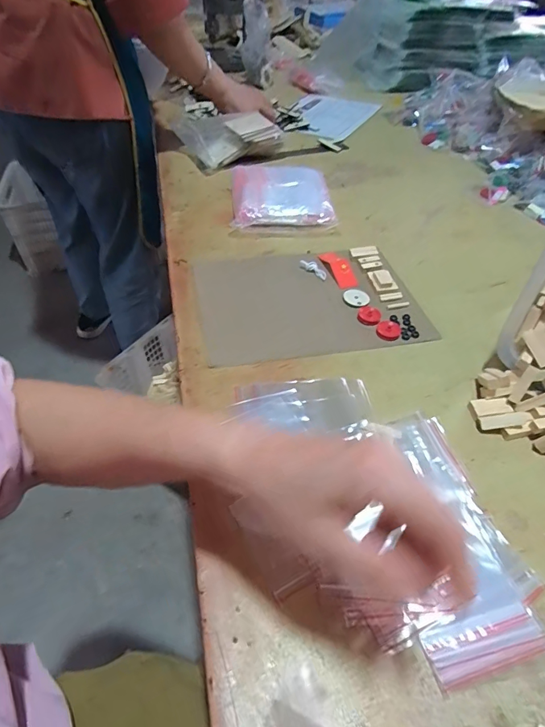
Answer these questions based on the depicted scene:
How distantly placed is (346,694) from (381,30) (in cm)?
163.4

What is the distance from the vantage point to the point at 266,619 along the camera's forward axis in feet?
1.009

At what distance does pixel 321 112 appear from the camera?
1183mm

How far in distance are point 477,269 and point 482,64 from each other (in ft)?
3.444

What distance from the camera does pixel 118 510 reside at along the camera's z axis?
1.114 m

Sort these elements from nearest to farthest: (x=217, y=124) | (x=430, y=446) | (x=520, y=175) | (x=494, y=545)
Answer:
1. (x=494, y=545)
2. (x=430, y=446)
3. (x=520, y=175)
4. (x=217, y=124)

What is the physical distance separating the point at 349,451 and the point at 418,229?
0.598m

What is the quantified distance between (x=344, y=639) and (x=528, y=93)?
1195mm

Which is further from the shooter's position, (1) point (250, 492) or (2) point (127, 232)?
(2) point (127, 232)

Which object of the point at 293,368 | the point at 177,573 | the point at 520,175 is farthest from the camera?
the point at 177,573

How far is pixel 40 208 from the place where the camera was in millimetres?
1705

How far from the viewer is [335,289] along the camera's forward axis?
1.935ft

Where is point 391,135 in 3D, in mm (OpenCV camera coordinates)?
(291, -556, 1029)

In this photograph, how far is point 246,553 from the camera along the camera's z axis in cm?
33.9

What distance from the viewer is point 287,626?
0.306m

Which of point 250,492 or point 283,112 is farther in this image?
point 283,112

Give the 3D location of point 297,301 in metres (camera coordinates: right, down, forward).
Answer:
(0.033, -0.082, 0.558)

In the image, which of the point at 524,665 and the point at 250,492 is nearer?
the point at 250,492

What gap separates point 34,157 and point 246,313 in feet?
2.551

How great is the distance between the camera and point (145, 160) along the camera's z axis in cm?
115.8

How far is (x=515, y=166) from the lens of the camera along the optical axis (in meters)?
0.824

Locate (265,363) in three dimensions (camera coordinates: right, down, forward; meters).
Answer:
(-0.008, 0.000, 0.487)

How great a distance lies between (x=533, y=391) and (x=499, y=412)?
1.68 inches
